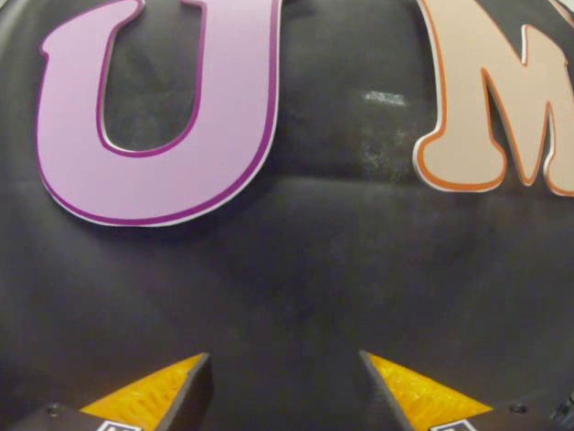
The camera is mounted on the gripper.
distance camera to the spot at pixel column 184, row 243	9.6 inches
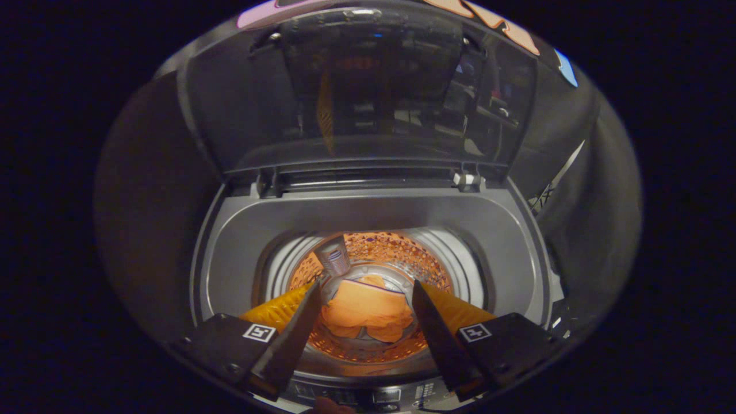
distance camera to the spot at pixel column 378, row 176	7.8 inches
